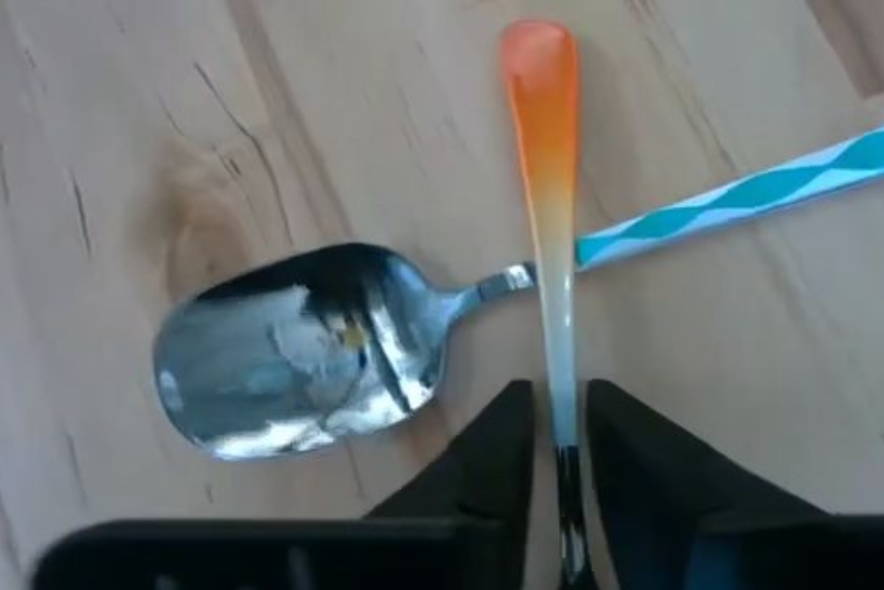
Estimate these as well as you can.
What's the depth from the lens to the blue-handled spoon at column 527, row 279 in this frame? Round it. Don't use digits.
ten centimetres
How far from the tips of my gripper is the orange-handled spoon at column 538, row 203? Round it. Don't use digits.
four centimetres
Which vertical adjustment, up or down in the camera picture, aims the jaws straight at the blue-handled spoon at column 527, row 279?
up
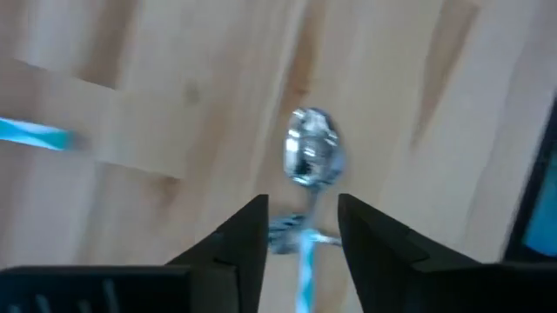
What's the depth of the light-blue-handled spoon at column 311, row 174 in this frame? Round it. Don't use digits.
eighteen centimetres
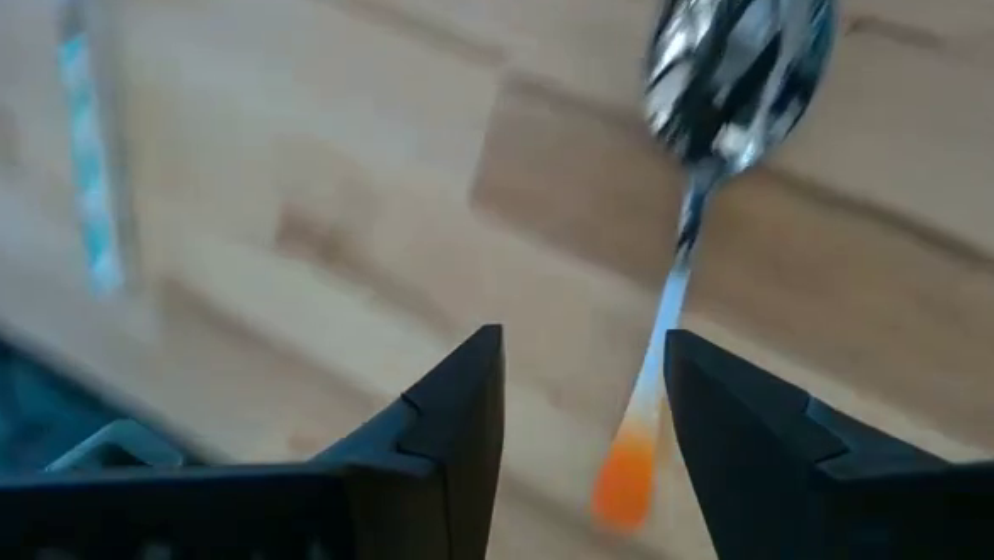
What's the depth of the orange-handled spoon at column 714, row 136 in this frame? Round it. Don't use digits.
twelve centimetres
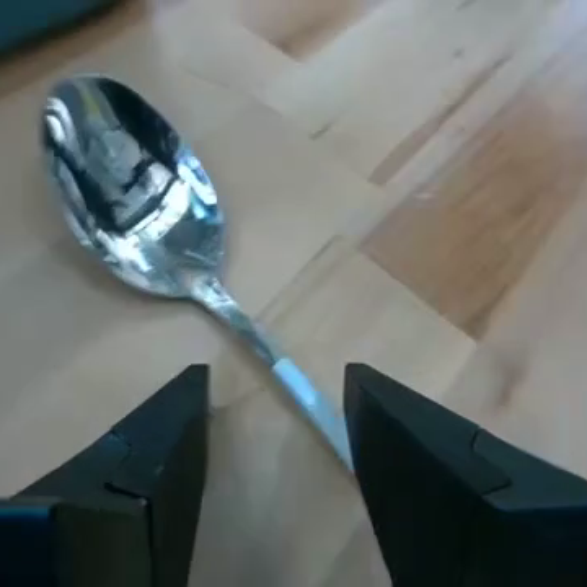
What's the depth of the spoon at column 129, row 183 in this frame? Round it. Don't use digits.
eleven centimetres
